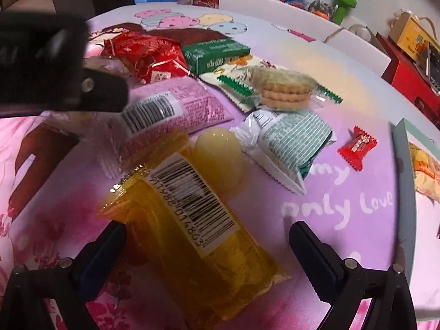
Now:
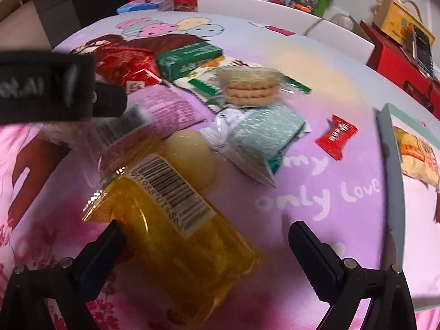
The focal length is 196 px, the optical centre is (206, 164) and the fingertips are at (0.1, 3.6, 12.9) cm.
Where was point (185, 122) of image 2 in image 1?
[214, 119]
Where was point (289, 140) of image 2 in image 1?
[318, 147]
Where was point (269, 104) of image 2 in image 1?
[300, 109]
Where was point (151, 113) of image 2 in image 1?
[182, 105]
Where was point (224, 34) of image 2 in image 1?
[248, 34]
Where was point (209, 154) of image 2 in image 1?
[239, 154]
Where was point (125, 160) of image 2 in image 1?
[149, 152]
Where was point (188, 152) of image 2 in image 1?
[219, 150]
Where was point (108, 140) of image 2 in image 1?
[135, 126]
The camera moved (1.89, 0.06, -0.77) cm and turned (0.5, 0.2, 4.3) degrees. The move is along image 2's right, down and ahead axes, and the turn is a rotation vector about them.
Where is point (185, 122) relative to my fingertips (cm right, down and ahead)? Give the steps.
Same point in image 1: (214, 119)
Lens distortion: small
Corrected for the turn = (214, 119) rotated by (-0.5, -0.2, -4.3) degrees = (210, 120)
Parallax in x = 210 - 185 = 25 px
Pixels from centre = 210 - 206 = 4 px
Depth = (focal length * move right - pixels from centre * move ahead) / parallax = (196 * 1.89 - 4 * (-0.77)) / 25 = (370.44 - (-3.08)) / 25 = 373.52 / 25 = 14.9 cm
Right of the camera = (x - centre x) * depth / focal length = (185 - 206) * 14.9 / 196 = -1.6 cm
Down from the camera = (y - centre y) * depth / focal length = (122 - 164) * 14.9 / 196 = -3.2 cm
From the fingertips = (right, down, depth) - fingertips = (-1.6, -3.2, 14.9) - (0.1, 3.6, 12.9) = (-1.7, -6.8, 2.0) cm
If I closed now, would that point be between the fingertips? no
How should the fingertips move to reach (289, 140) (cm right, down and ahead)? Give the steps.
Same point in image 1: (318, 147)
Lens distortion: too large to triangulate
Estimated depth ~ 12.8 cm
Right of the camera ~ 5.9 cm
Down from the camera ~ -1.7 cm
From the fingertips = (right, down, depth) - fingertips = (5.9, -1.7, 12.8) - (0.1, 3.6, 12.9) = (5.8, -5.3, -0.1) cm
If I closed now, would that point be between the fingertips? no
